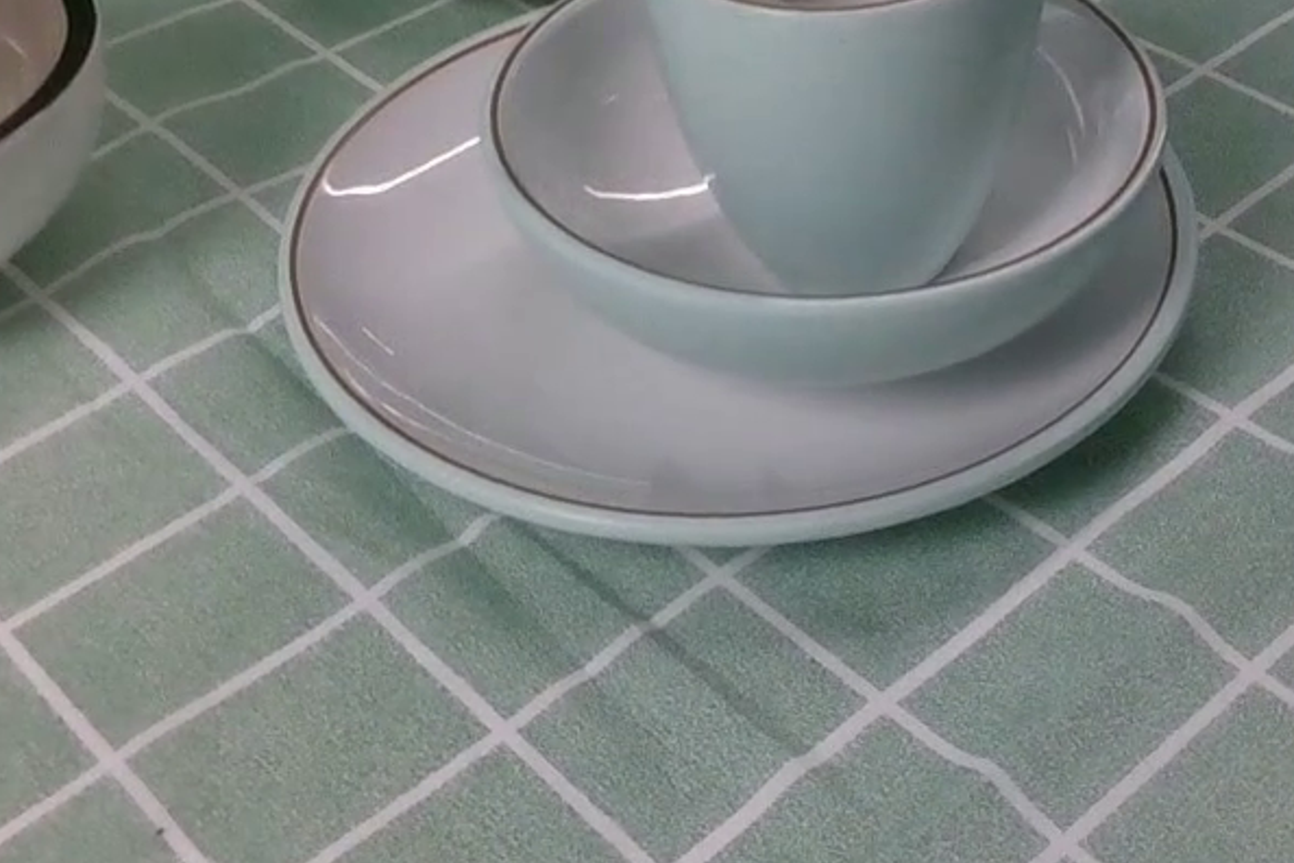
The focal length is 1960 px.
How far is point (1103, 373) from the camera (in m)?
0.35
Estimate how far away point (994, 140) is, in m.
0.36
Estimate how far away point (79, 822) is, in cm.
30.5
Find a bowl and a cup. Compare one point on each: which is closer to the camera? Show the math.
Bowl: pixel (595, 134), depth ~ 38.2 cm
Cup: pixel (846, 83), depth ~ 33.0 cm
Compare the depths: 33.0 < 38.2
Closer: cup
